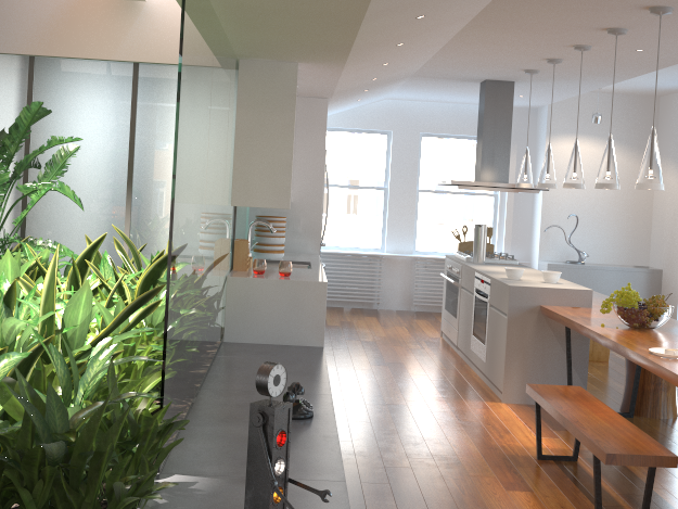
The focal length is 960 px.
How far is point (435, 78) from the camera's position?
9037 mm

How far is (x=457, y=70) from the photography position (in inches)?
327

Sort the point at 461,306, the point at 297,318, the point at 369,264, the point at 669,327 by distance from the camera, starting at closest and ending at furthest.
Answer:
the point at 669,327 → the point at 297,318 → the point at 461,306 → the point at 369,264

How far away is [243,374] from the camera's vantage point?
5.44 m

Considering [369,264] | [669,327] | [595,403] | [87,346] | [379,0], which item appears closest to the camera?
[87,346]

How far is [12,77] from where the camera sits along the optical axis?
695 cm

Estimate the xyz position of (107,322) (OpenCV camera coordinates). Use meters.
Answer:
(-1.05, 0.31, 4.41)

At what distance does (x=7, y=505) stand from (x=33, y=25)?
4.86m

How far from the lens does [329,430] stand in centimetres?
433

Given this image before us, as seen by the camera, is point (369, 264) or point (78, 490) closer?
point (78, 490)

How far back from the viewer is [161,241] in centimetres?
708

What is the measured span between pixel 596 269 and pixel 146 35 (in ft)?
19.8

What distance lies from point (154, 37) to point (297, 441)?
12.5 ft

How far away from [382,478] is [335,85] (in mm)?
3726

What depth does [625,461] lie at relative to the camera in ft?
13.7

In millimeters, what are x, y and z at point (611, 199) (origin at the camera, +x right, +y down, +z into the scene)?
(3160, -644, 11137)

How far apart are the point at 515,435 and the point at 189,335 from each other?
2.49 meters

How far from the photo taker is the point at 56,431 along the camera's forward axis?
2.89 metres

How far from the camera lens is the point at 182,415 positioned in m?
4.27

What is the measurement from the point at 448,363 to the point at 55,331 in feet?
16.3

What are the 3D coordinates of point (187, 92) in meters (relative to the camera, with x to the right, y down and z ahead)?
(-0.59, -0.62, 3.68)

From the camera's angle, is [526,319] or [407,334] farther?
[407,334]

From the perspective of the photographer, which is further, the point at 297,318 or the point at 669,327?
the point at 297,318
